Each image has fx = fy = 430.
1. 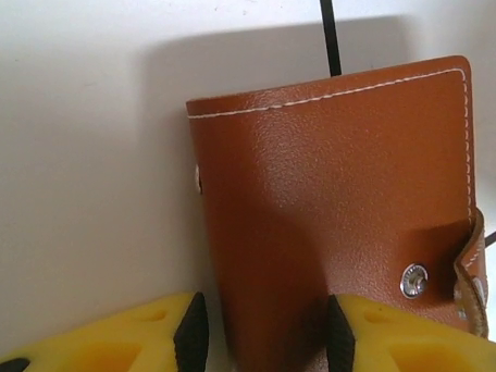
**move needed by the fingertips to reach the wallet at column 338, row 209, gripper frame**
right 0.6 inches, up 0.9 inches, forward 0.3 inches

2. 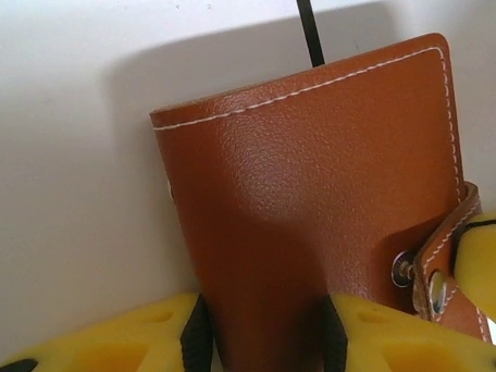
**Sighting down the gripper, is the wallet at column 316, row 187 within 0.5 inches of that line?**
no

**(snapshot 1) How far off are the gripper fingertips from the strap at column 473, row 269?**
about 2.2 inches

